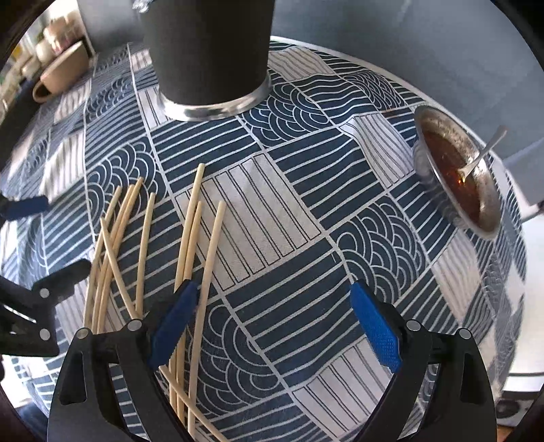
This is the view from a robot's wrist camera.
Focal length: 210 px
| estimated 3D distance, the point at [269, 382] to the point at [180, 116] | 21.8 centimetres. |
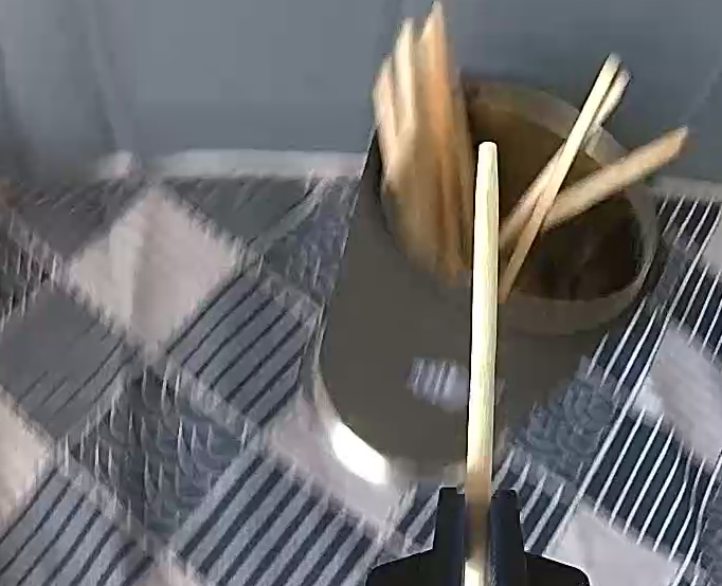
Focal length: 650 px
| estimated 3D distance, the point at [277, 562] to the point at [706, 358] | 29.8 centimetres. |
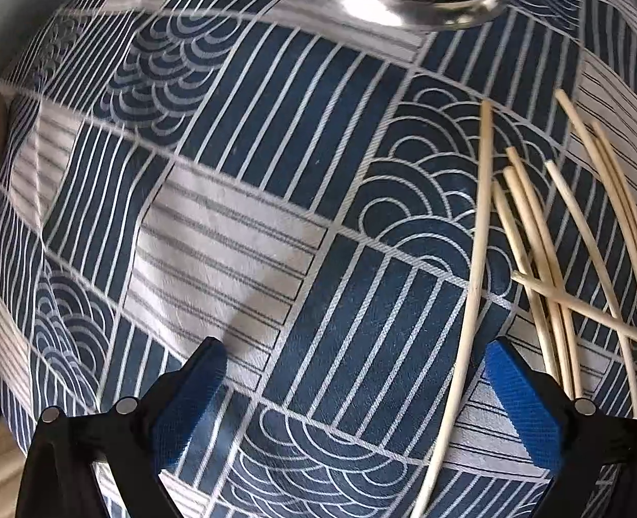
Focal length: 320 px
| estimated 3D distance, the point at [334, 273] to the point at [395, 286] | 1.9 centimetres. |
